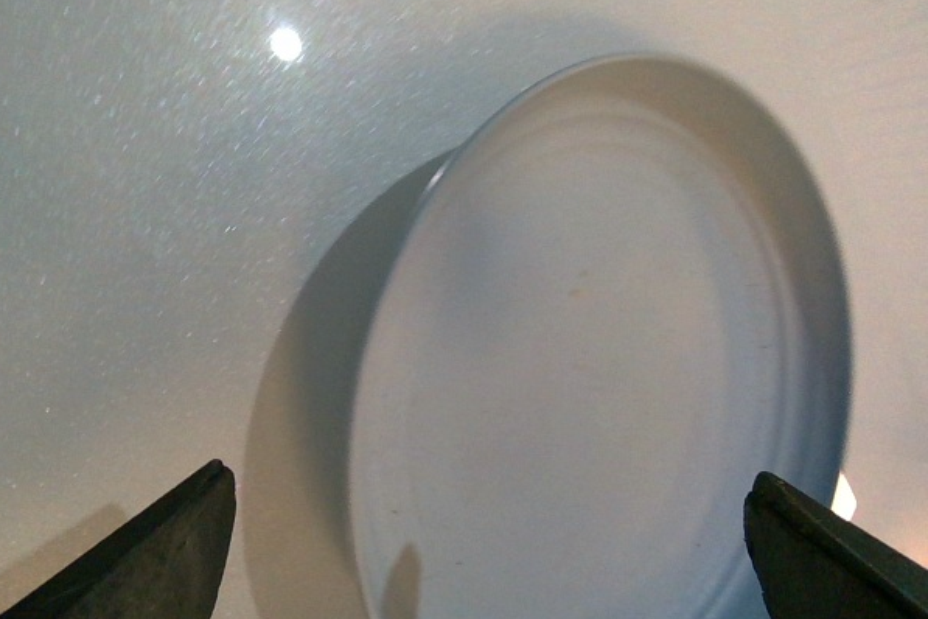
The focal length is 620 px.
The lateral shift required before the jaws line up with the plate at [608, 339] is 46 mm to the right.
The forward offset of the plate from the gripper's fingertips along the approach axis is 90 mm.
